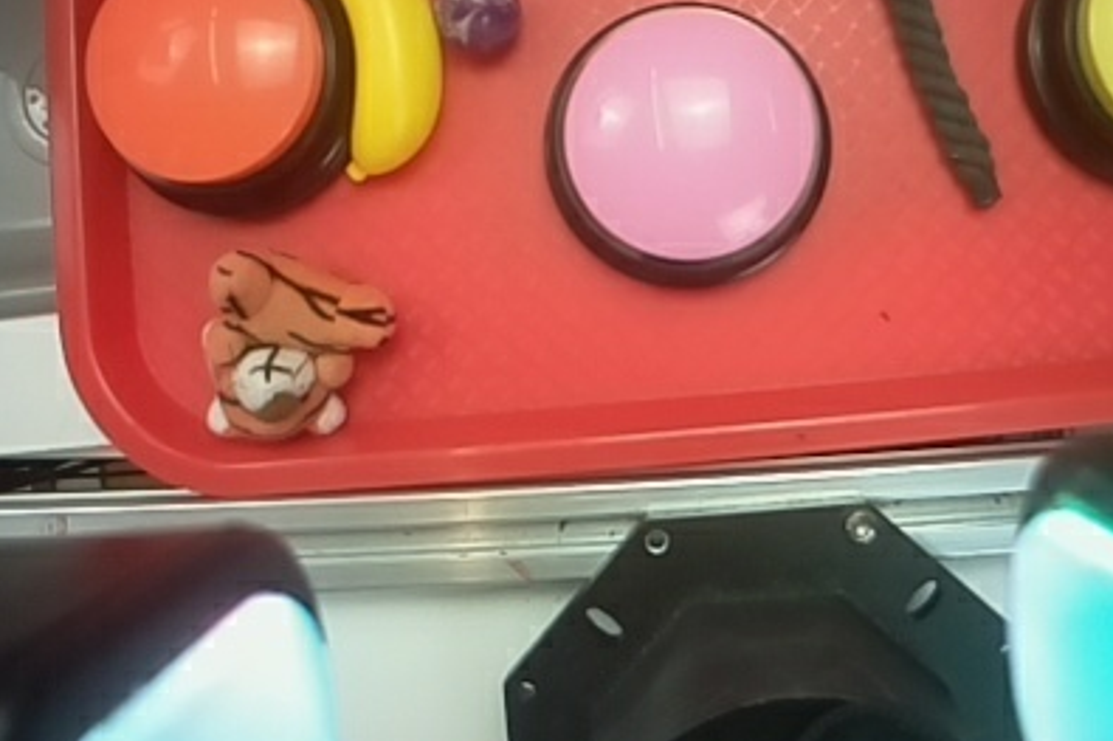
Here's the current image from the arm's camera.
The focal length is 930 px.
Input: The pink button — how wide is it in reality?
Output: I'd put it at 8.0 centimetres.
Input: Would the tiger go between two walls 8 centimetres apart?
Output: yes
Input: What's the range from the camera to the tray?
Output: About 28.6 centimetres.
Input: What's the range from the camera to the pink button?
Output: About 26.2 centimetres.
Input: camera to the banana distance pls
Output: Roughly 27.1 centimetres from the viewpoint.
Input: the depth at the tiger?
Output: The depth is 26.5 centimetres.
